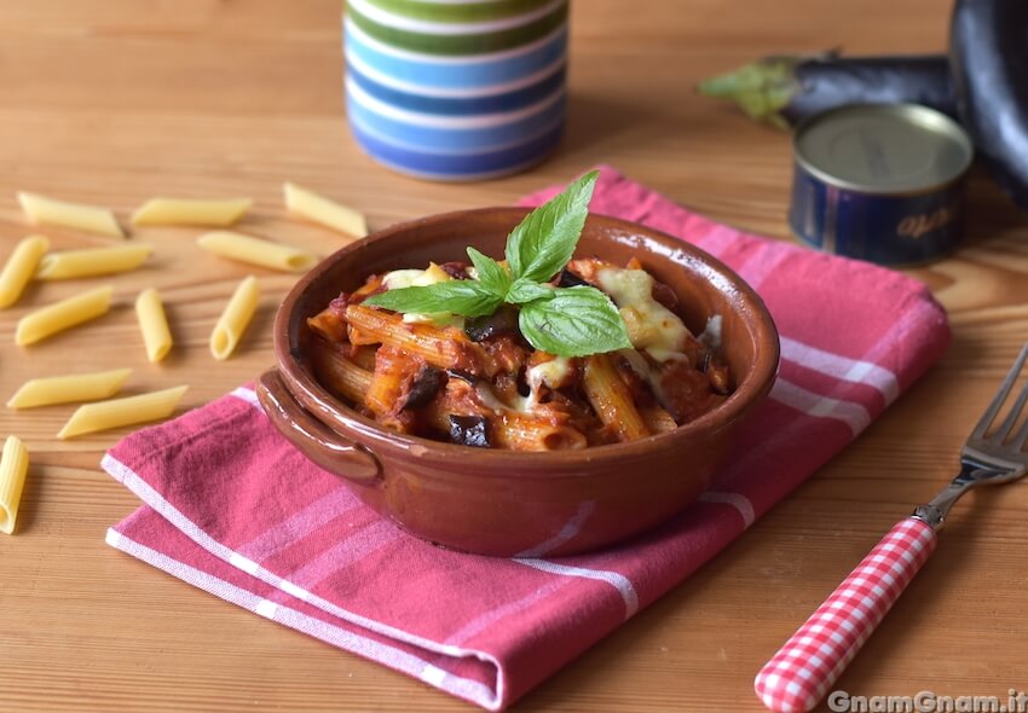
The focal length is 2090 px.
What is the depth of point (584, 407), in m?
0.65
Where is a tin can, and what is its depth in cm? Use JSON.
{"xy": [881, 181], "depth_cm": 80.8}
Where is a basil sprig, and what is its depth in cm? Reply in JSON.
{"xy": [531, 284], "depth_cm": 65.4}
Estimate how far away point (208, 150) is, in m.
0.91
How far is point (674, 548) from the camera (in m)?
0.65
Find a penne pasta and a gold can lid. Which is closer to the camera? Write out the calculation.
Penne pasta: at (420, 340), depth: about 65.9 cm
Gold can lid: at (884, 148), depth: about 82.9 cm
Comparison: 65.9 < 82.9
Closer to the camera: penne pasta
